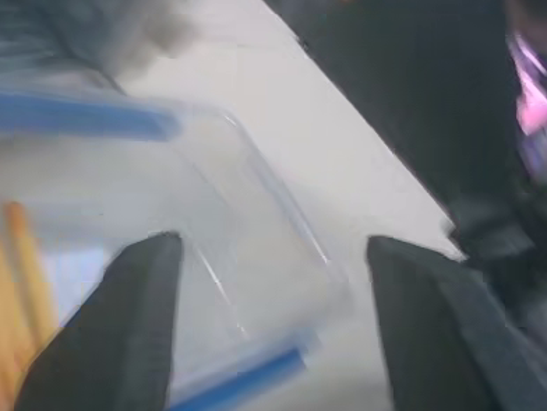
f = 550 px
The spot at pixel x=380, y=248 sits 99 millimeters from the camera.
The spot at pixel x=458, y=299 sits 72 millimeters from the camera.
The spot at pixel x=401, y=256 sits 88 millimeters from the camera.
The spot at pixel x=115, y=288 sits 77 millimeters from the camera.
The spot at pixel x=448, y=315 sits 71 millimeters from the camera.
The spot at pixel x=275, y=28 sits 743 millimeters from the camera.
